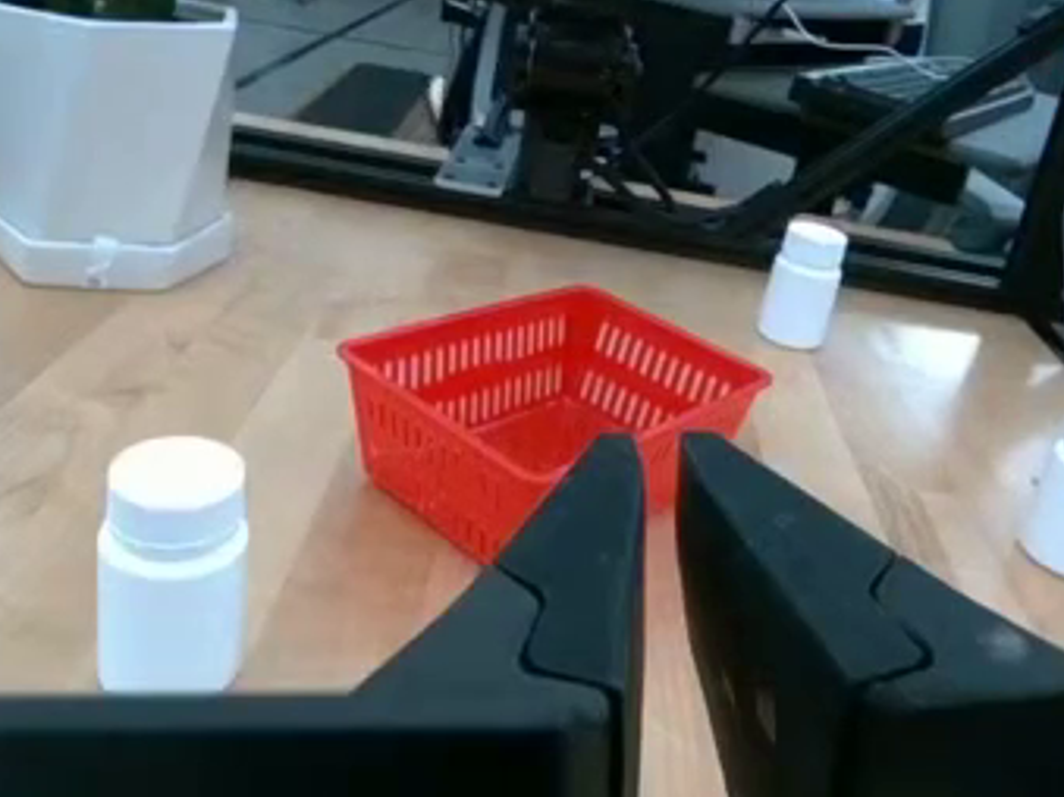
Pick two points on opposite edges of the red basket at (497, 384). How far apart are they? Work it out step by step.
Actual span ≈ 17.0 cm
Opposite edges: (365, 464), (751, 367)
Span in pixels = √((751 - 365)² + (464 - 367)²) = 398 px
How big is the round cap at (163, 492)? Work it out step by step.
Actual span ≈ 3.4 cm
Opposite edges: (108, 492), (243, 492)
Span in pixels = 243 - 108 = 135 px
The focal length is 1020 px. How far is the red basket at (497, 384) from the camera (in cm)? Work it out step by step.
Distance = focal length × actual span / span in pixels = 1020 × 17.0 / 398 = 43.6 cm
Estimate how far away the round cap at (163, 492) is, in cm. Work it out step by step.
Distance = focal length × actual span / span in pixels = 1020 × 3.4 / 135 = 25.7 cm
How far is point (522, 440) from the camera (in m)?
0.46
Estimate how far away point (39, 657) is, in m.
0.30
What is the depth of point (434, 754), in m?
0.04
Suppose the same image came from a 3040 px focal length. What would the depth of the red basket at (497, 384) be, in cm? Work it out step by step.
Distance = focal length × actual span / span in pixels = 3040 × 17.0 / 398 = 129.8 cm
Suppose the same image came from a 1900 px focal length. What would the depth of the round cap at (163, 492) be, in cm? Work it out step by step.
Distance = focal length × actual span / span in pixels = 1900 × 3.4 / 135 = 47.9 cm
